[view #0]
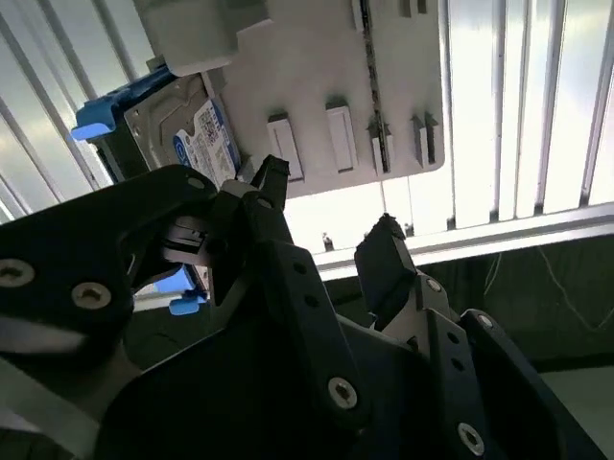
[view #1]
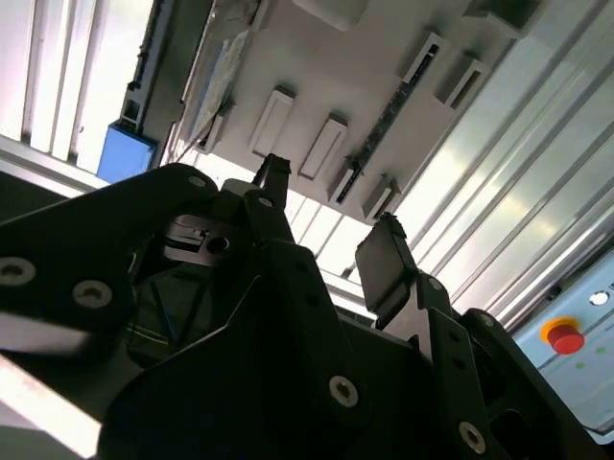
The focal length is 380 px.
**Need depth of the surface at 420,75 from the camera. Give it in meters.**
approx. 0.260 metres

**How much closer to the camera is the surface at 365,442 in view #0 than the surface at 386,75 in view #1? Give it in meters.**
0.224 metres

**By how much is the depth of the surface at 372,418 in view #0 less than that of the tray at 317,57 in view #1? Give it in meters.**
0.218 metres

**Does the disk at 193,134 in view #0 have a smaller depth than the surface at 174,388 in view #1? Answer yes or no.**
no

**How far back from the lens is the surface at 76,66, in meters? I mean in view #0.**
approx. 0.295 metres

